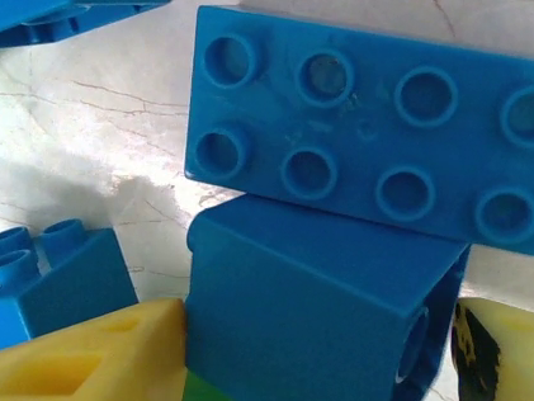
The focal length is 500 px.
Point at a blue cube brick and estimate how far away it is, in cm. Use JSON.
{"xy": [321, 311], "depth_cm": 7.2}
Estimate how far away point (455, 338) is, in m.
0.090
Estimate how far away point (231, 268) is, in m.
0.080
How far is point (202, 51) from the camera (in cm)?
8.3
